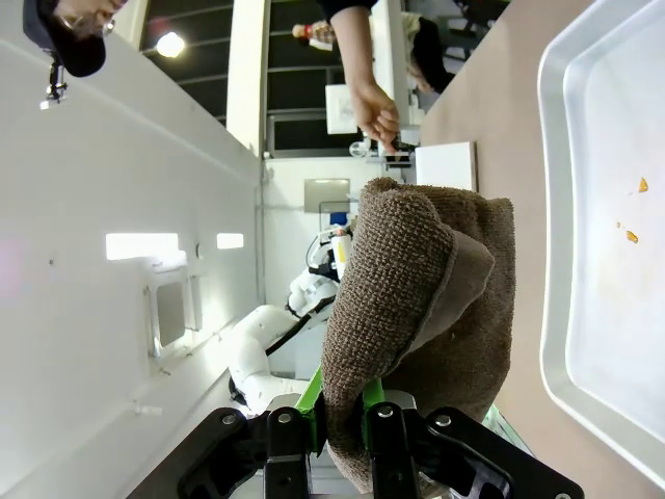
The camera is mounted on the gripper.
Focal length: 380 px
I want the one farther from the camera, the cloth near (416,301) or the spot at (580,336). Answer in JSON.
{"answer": "spot at (580,336)"}
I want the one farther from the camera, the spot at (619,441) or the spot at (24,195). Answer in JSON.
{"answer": "spot at (24,195)"}
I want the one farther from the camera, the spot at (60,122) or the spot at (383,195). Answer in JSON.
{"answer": "spot at (60,122)"}
